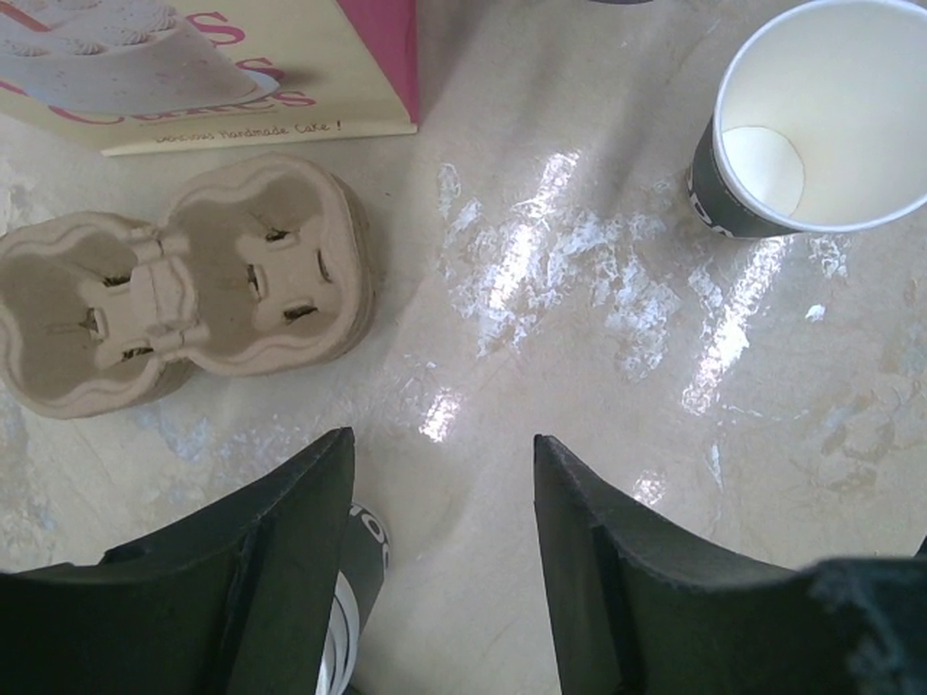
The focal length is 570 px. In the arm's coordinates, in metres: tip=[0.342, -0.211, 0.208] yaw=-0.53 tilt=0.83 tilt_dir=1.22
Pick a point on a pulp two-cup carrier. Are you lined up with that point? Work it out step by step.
Pulp two-cup carrier: at (190, 290)
Spot straight below the gripper: (515, 385)
Offset right in the image ≈ -0.159 m
Offset up in the image ≈ 0.052 m
Image right, in the arm's axes = (cos(yaw), sin(yaw)) = (cos(-0.53), sin(-0.53)) = (0.863, -0.506)
Image up, in the arm's axes = (-sin(yaw), cos(yaw)) = (0.506, 0.863)
Move = offset right × image right + offset up × image up = -0.159 × (0.863, -0.506) + 0.052 × (0.506, 0.863) = (-0.111, 0.125) m
Target = tip + move = (0.342, -0.211) + (-0.111, 0.125) = (0.231, -0.086) m
Distance to move = √((-0.111)² + 0.125²) = 0.167 m
Lined up (within 0.02 m)? 0.167 ≥ 0.02, so no
